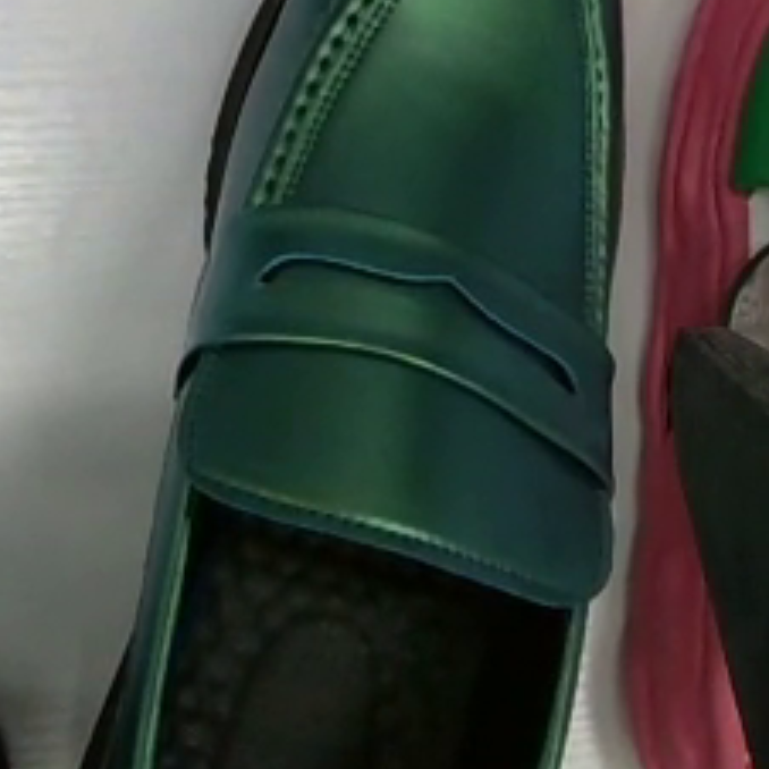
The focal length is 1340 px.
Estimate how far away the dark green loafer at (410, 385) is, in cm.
26.7
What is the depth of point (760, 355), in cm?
13.1
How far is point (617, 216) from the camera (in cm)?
30.7
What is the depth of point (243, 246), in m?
0.258
